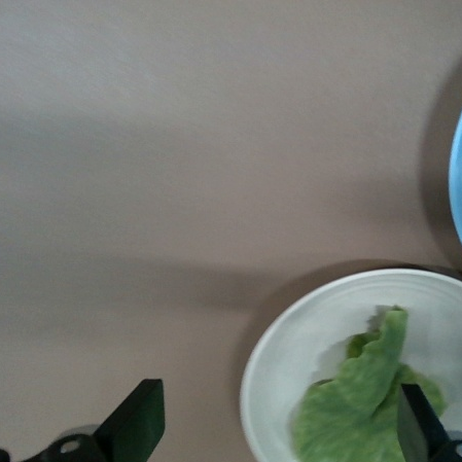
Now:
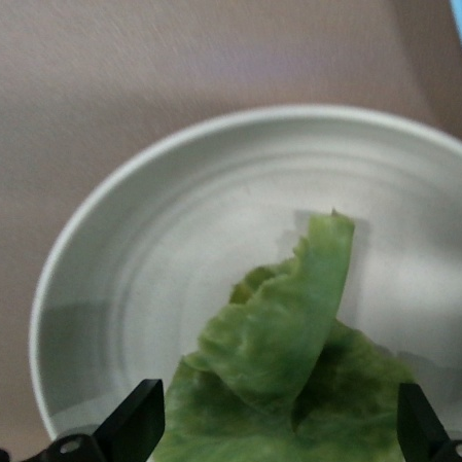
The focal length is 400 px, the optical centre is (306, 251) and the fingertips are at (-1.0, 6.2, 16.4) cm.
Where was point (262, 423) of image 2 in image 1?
[357, 418]
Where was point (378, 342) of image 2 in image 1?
[418, 368]
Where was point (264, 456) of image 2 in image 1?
[354, 439]
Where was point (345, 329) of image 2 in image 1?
[402, 365]
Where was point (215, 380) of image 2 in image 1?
[335, 396]
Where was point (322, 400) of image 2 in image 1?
[390, 403]
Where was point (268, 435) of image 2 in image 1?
[358, 425]
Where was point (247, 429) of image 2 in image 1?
[347, 423]
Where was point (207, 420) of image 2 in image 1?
[326, 419]
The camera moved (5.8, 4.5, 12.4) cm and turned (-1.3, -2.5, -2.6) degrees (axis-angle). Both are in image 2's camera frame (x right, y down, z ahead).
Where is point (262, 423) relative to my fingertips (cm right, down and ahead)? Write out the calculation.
Match in image 1: (357, 418)
Lens distortion: small
With the camera's turn undone = (357, 418) rotated by (1.3, 2.5, 2.6) degrees = (367, 411)
Parallax in x = 367 - 262 = 105 px
Pixels from centre = 367 - 306 = 61 px
Depth = (focal length * move right - pixels from centre * move ahead) / parallax = (400 * 5.8 - 61 * 12.4) / 105 = (2320 - 756.4) / 105 = 1563.6 / 105 = 14.9 cm
Right of the camera = (x - centre x) * depth / focal length = (262 - 306) * 14.9 / 400 = -1.6 cm
Down from the camera = (y - centre y) * depth / focal length = (423 - 251) * 14.9 / 400 = 6.4 cm
From the fingertips = (right, down, depth) - fingertips = (-1.6, 6.4, 14.9) - (-1.0, 6.2, 16.4) = (-0.6, 0.2, -1.5) cm
Would closing now pinch that exact spot? yes
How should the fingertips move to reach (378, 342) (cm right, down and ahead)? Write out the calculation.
Match in image 1: (418, 368)
Lens distortion: small
With the camera's turn undone = (418, 368) rotated by (1.3, 2.5, 2.6) degrees = (431, 365)
Parallax in x = 431 - 378 = 53 px
Pixels from centre = 431 - 306 = 125 px
Depth = (focal length * move right - pixels from centre * move ahead) / parallax = (400 * 5.8 - 125 * 12.4) / 53 = (2320 - 1550) / 53 = 770 / 53 = 14.5 cm
Right of the camera = (x - centre x) * depth / focal length = (378 - 306) * 14.5 / 400 = 2.6 cm
Down from the camera = (y - centre y) * depth / focal length = (342 - 251) * 14.5 / 400 = 3.3 cm
From the fingertips = (right, down, depth) - fingertips = (2.6, 3.3, 14.5) - (-1.0, 6.2, 16.4) = (3.6, -2.9, -1.9) cm
Would closing now pinch that exact spot? no
